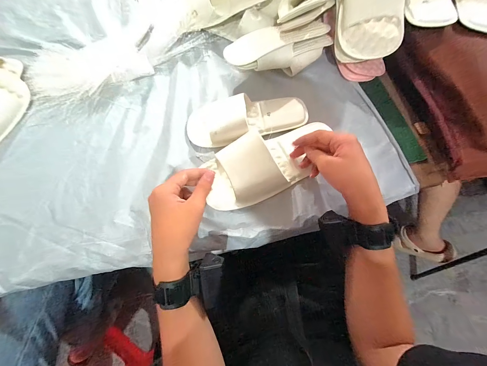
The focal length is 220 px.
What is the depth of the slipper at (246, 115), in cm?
43.3
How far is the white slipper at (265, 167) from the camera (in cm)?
38.7
